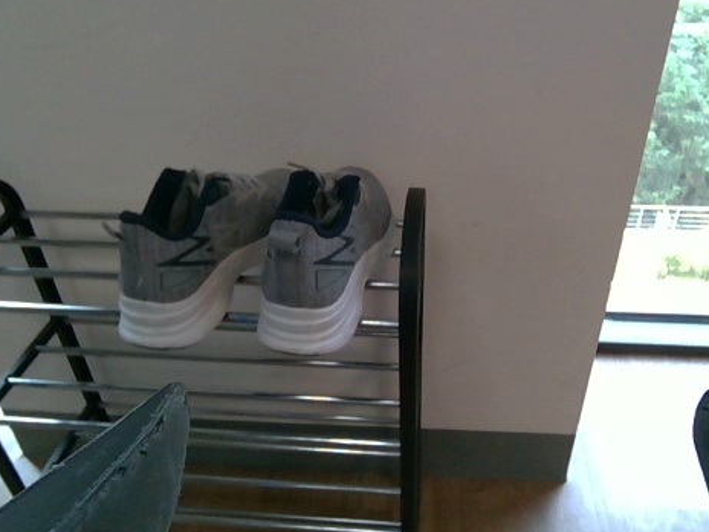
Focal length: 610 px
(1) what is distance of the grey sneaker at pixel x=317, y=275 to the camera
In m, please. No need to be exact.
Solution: Relative to the camera, the grey sneaker at pixel x=317, y=275 sits at a depth of 0.45 meters.
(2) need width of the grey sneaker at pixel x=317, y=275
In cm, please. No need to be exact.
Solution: Side to side, the width of the grey sneaker at pixel x=317, y=275 is about 8 centimeters.
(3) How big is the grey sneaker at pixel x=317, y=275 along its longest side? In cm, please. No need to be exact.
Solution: The span of the grey sneaker at pixel x=317, y=275 along its longest direction is 15 centimeters.
